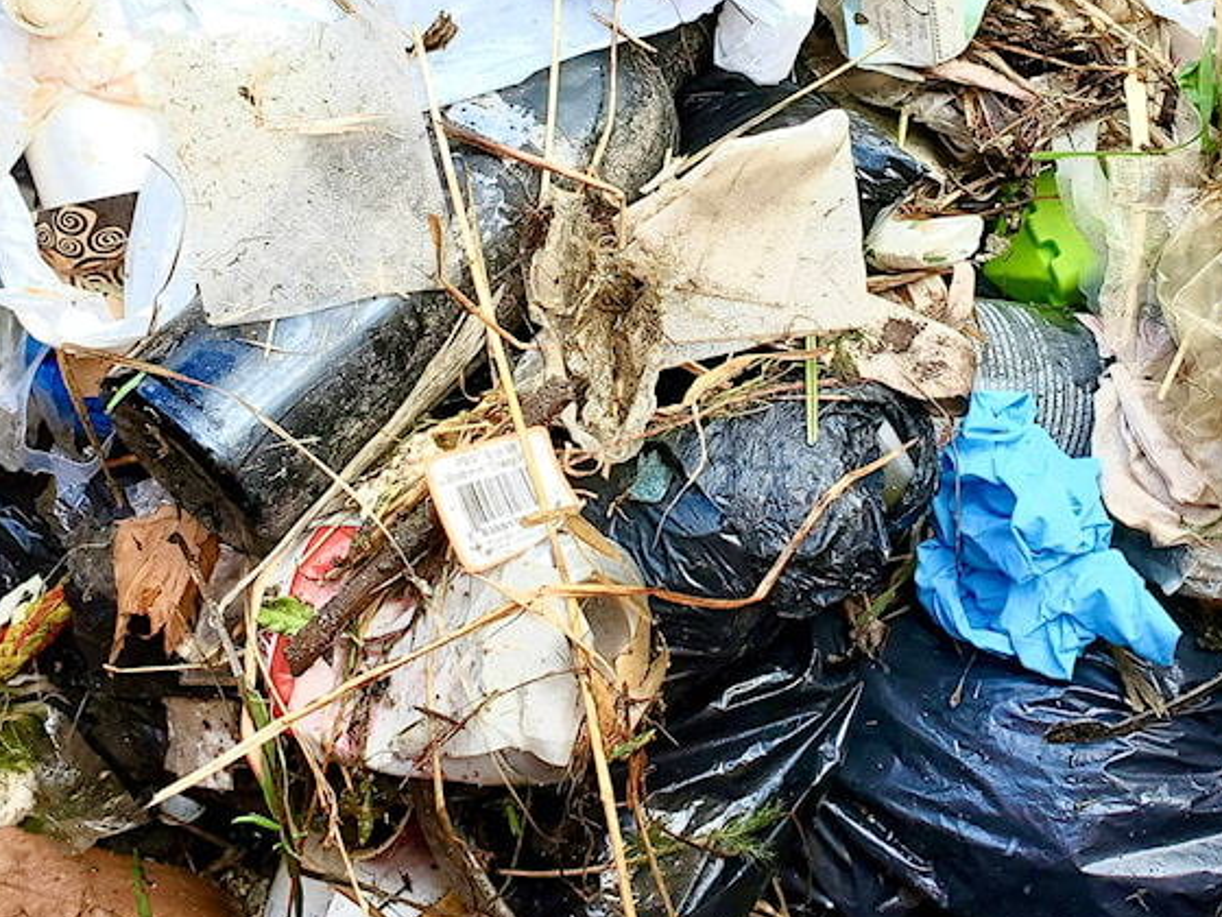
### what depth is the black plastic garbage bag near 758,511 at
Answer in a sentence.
The camera's distance to the black plastic garbage bag near 758,511 comes out to 691 mm.

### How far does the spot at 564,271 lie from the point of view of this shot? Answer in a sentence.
Along the camera's viewing axis, the spot at 564,271 is 710 mm out.

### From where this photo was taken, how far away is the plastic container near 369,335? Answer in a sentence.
The z-distance from the camera to the plastic container near 369,335 is 692 mm.

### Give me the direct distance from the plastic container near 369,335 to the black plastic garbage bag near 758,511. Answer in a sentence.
As the crow flies, the plastic container near 369,335 to the black plastic garbage bag near 758,511 is 168 mm.

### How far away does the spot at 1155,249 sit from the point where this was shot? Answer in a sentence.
The camera sees the spot at 1155,249 at a depth of 796 mm.

